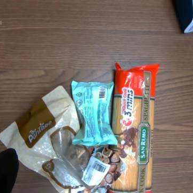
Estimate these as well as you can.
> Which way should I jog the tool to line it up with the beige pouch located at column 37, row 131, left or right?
Pretty sure it's left.
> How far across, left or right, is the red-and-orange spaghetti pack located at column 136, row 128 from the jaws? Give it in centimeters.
About 5.5 centimeters to the right, I think.
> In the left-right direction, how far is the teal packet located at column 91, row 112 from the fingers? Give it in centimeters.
It comes to 3.1 centimeters to the left.
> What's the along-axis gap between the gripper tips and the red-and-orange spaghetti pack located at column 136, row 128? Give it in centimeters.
That'd be 20.4 centimeters.
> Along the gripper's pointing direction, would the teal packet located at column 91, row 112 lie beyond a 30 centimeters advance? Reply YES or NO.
NO
